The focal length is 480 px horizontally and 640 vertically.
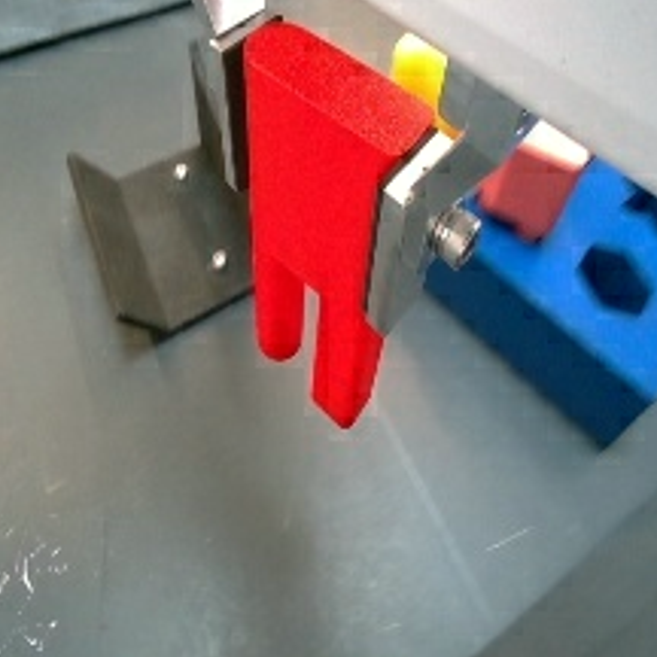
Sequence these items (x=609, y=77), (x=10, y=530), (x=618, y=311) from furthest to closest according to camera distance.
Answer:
(x=618, y=311), (x=10, y=530), (x=609, y=77)

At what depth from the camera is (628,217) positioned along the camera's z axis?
0.32 meters

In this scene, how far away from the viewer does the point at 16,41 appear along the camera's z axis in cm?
42.0

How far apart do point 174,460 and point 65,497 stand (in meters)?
0.06

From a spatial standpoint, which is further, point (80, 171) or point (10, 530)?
point (80, 171)

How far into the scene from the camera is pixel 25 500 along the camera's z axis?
0.26m

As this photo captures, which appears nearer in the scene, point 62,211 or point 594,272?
point 594,272

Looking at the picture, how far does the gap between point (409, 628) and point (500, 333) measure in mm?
149

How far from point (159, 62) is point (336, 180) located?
15.35 inches

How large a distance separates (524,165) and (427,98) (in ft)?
0.23

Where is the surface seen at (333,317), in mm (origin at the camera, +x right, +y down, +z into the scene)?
(1, -3, 150)

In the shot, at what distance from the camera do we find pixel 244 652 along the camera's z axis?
0.24 meters

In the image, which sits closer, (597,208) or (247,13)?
(247,13)

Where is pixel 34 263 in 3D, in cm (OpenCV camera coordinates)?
(-21.1, -3.5, 32.5)

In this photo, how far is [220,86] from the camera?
0.427 ft

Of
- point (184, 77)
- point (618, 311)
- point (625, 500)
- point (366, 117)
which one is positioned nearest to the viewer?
point (366, 117)

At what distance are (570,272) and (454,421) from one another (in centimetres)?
9.7

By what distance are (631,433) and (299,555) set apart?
0.22 metres

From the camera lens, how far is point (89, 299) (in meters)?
0.32

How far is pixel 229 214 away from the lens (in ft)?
1.15

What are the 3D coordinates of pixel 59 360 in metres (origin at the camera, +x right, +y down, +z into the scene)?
(-0.174, 0.016, 0.294)

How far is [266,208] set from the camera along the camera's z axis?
0.472 ft

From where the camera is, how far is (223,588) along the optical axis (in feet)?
0.81
